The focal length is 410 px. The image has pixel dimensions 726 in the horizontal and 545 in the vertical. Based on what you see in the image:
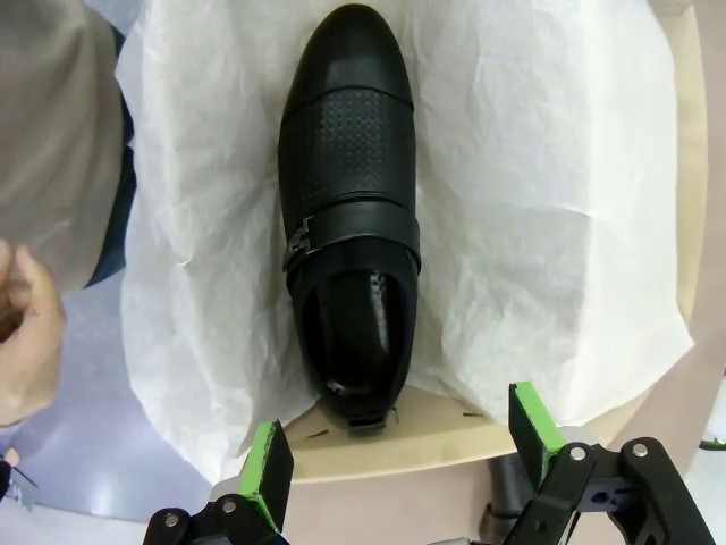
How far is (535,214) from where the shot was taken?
211mm

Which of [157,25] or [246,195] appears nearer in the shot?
[157,25]

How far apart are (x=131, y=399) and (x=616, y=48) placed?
5.111 ft

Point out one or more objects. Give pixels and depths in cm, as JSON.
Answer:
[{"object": "packed shoe", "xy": [349, 204], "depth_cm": 20.7}]

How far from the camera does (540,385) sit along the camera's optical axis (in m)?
0.233

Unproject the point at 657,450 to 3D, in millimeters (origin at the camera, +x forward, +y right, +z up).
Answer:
(79, 71, -38)

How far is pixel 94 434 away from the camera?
4.254 feet

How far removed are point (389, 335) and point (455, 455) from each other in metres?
0.087

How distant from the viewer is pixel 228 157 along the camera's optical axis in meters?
0.196

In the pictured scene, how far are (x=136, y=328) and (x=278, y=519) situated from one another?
154 millimetres

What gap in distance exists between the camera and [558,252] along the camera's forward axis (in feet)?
0.685

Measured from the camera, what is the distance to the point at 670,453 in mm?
434

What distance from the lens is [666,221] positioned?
0.264 m

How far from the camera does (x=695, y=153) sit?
271 mm

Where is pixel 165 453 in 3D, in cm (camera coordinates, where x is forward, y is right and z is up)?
(134.1, -78.1, -59.9)

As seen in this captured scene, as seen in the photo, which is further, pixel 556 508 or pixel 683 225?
pixel 683 225

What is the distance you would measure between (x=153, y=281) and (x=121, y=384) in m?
1.343

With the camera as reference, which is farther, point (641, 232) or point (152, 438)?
point (152, 438)
